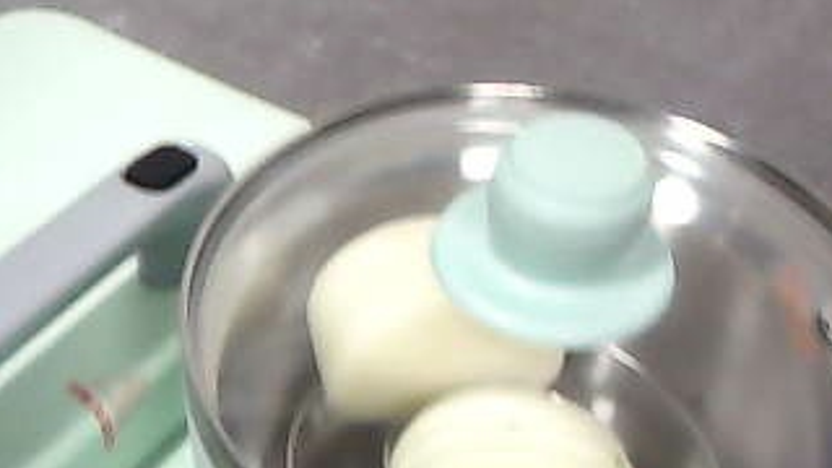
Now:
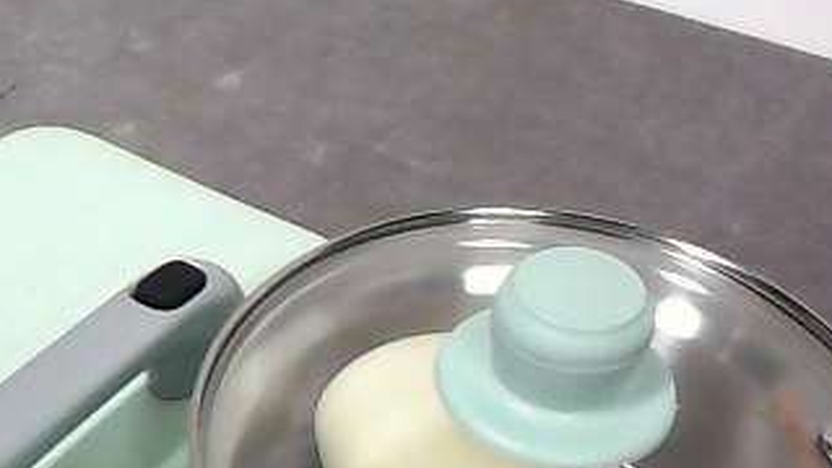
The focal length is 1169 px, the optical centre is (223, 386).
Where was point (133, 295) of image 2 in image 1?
[124, 176]
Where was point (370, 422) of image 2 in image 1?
[364, 303]
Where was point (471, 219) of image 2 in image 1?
[471, 100]
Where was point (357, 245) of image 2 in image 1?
[354, 124]
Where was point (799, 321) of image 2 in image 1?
[802, 204]
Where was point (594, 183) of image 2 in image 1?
[595, 79]
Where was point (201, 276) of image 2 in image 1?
[192, 160]
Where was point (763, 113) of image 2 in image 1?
[770, 8]
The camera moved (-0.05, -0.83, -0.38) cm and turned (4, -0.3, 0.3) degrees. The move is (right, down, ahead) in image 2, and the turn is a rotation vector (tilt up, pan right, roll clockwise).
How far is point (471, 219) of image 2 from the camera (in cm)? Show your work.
In image 1: (471, 100)
Lens distortion: small
Without the rotation = (471, 100) rotated by (-4, 0.3, -0.3) degrees = (472, 184)
Disparity in y = 184 - 219 = -35 px
Pixels from centre = 184 - 386 = -202 px
Depth = (focal length * move down - pixels from centre * move ahead) / disparity = (1169 * (-0.83) - (-202) * (-0.38)) / (-35) = (-970.27 - 76.76) / (-35) = -1047.03 / (-35) = 29.9 cm
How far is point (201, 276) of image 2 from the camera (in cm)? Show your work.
In image 1: (192, 160)
Lens distortion: small
Without the rotation = (192, 160) rotated by (-4, 0.3, -0.3) degrees = (197, 244)
Disparity in y = 244 - 276 = -32 px
Pixels from centre = 244 - 386 = -142 px
Depth = (focal length * move down - pixels from centre * move ahead) / disparity = (1169 * (-0.83) - (-142) * (-0.38)) / (-32) = (-970.27 - 53.96) / (-32) = -1024.23 / (-32) = 32.0 cm
